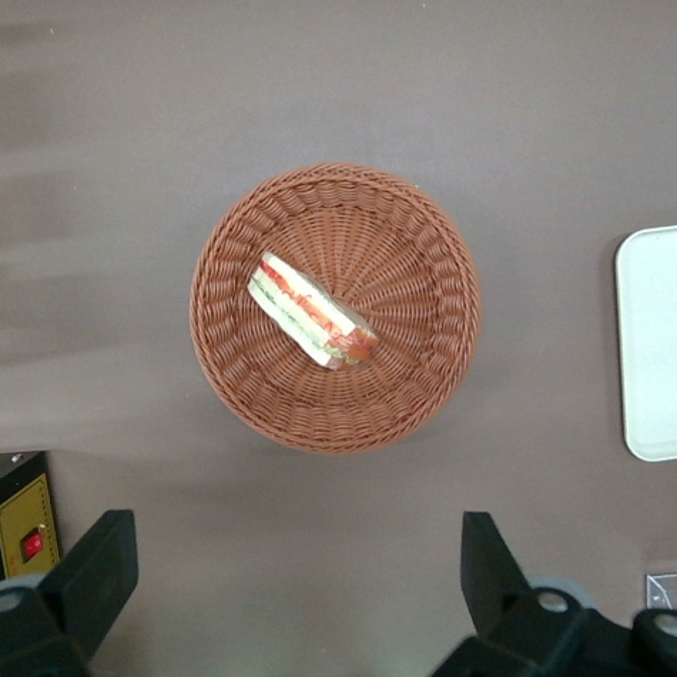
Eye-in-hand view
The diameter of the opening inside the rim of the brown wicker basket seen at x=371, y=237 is 275 mm.
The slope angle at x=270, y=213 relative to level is 57°.
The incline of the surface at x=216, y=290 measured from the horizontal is 56°.
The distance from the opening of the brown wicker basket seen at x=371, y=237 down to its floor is 44 mm.
